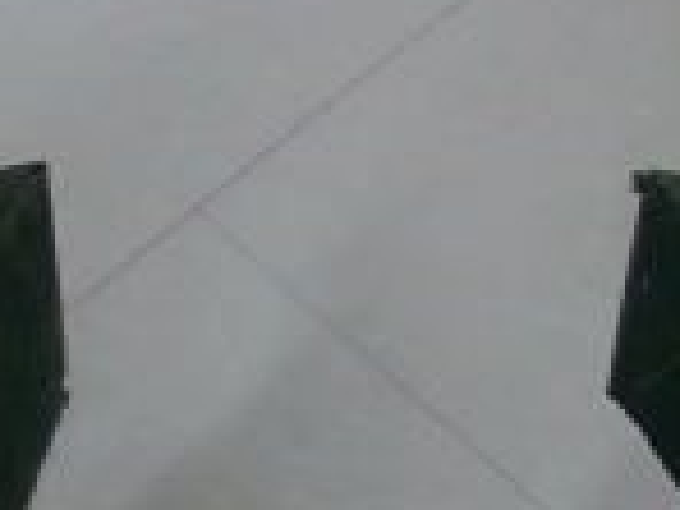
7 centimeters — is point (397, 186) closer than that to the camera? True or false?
false
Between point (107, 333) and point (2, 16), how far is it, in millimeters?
Best guess: 68 millimeters.
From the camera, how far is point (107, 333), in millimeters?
Depth: 150 millimeters.
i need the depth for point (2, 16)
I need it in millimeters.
Close to 181 millimeters.
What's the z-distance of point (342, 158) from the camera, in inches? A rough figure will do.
The depth is 7 inches.
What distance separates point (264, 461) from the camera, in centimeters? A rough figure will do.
It's about 14 centimeters away.
